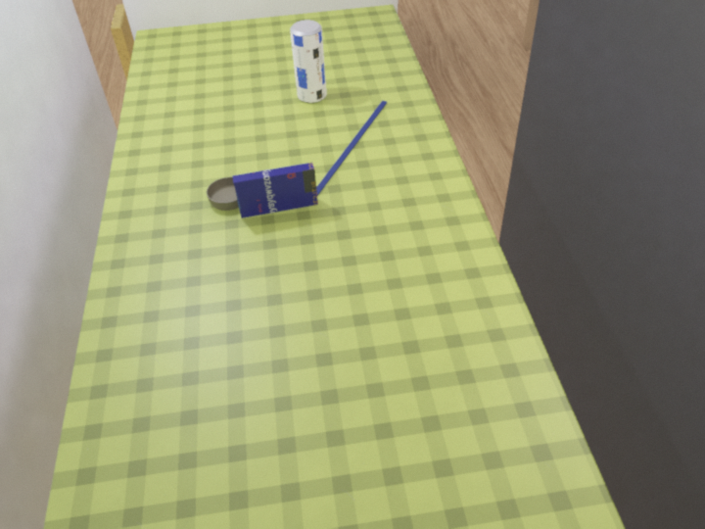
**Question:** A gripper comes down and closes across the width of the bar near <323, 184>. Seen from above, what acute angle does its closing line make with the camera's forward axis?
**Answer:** About 66°.

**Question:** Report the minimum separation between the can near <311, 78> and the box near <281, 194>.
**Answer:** About 26.2 centimeters.

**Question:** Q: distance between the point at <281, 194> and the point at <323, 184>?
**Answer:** About 8.5 centimeters.

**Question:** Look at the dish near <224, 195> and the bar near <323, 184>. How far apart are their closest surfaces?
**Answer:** About 9.7 centimeters.

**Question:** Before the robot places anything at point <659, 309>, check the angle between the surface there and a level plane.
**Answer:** About 90°.

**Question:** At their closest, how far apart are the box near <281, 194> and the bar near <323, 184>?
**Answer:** About 0.5 centimeters.

